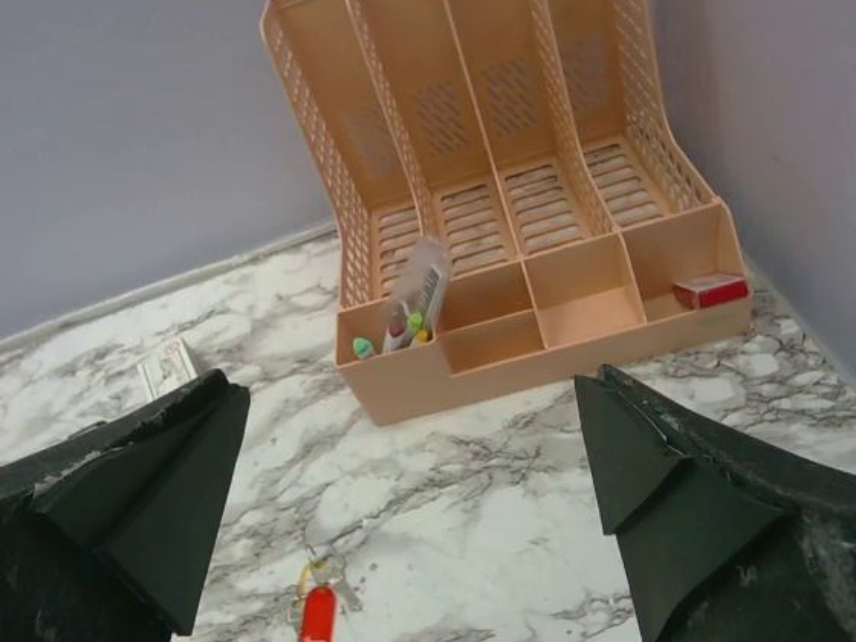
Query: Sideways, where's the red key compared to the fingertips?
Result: left: 7.4 cm
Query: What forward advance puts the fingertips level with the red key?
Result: about 3.3 cm
